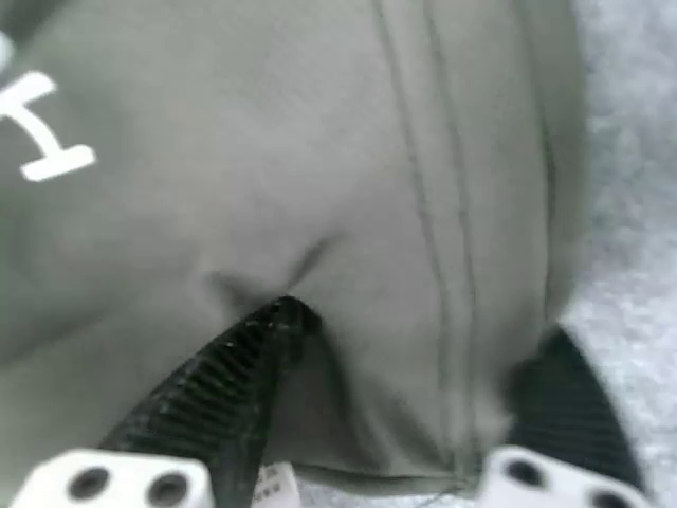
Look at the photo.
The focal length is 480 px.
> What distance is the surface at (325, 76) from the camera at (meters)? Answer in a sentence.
The distance from the camera to the surface at (325, 76) is 0.099 meters.
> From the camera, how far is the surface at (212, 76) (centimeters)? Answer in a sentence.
The depth of the surface at (212, 76) is 10.2 centimeters.
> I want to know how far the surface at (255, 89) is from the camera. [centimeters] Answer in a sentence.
Seen from the camera, the surface at (255, 89) lies at a depth of 10.2 centimeters.
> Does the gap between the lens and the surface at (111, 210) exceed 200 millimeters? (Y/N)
N
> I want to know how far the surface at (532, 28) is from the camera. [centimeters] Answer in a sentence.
From the lens, the surface at (532, 28) is about 9.0 centimeters away.
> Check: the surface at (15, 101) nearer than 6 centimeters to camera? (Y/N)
N
